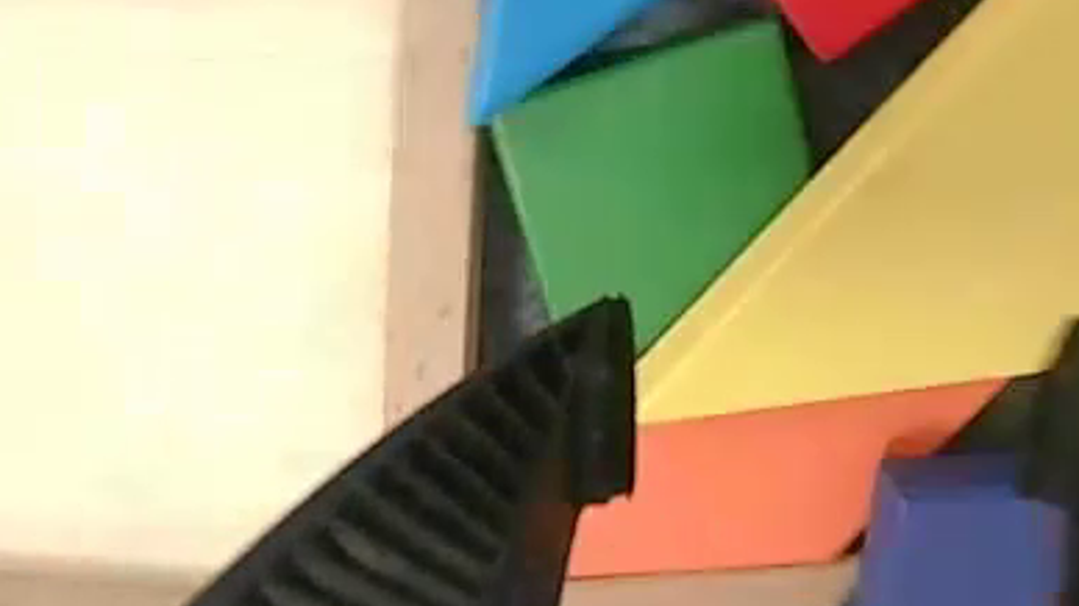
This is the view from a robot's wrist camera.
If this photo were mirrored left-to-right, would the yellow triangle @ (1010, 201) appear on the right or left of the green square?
left
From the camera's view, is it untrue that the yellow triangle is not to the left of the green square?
no
